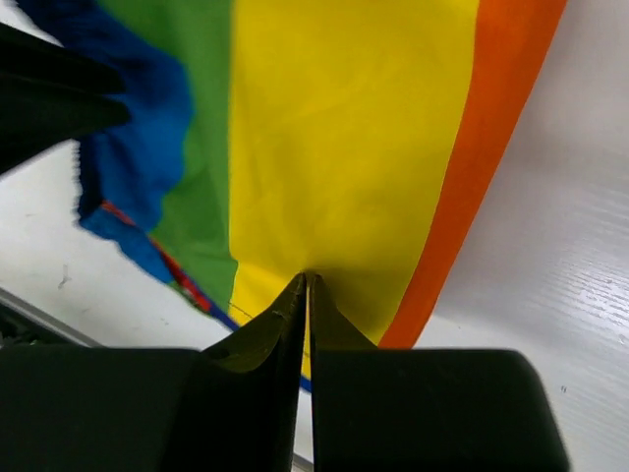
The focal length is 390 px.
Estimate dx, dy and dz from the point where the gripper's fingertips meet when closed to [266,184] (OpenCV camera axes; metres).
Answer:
(-0.020, -0.041, 0.025)

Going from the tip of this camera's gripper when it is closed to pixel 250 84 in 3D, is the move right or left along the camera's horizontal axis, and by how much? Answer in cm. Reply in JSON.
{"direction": "left", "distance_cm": 2.4}

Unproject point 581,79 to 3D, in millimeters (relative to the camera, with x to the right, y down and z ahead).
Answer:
(107, -64, 158)

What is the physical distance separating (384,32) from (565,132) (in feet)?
0.31

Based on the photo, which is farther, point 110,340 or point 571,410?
point 110,340

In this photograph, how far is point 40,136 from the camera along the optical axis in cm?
14.7

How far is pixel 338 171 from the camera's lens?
15.9cm

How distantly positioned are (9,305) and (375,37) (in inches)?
19.92

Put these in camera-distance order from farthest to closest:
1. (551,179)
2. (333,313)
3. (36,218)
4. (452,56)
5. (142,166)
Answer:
1. (36,218)
2. (142,166)
3. (551,179)
4. (452,56)
5. (333,313)

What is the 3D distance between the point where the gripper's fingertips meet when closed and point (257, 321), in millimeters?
52

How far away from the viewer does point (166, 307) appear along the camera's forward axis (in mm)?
332

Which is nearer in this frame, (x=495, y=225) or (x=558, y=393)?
(x=495, y=225)

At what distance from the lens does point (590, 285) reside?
0.629 feet

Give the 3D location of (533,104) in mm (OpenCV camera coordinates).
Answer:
(92, -57, 168)

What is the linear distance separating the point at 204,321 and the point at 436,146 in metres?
0.25

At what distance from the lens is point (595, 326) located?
200 mm

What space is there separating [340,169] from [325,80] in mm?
35

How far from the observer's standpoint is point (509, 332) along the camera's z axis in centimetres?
22.0

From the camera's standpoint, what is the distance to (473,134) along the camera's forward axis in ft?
0.48

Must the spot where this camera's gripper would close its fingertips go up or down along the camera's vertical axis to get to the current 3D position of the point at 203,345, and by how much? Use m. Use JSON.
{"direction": "down", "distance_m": 0.079}

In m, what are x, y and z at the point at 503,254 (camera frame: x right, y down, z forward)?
(0.095, 0.011, 0.202)

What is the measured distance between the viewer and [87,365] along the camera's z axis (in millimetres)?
33

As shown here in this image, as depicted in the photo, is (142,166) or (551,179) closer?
(551,179)

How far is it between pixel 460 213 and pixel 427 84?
0.06 meters

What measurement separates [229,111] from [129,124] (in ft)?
0.21

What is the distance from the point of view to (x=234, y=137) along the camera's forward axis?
0.17 m

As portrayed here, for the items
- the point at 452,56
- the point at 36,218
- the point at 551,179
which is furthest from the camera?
the point at 36,218
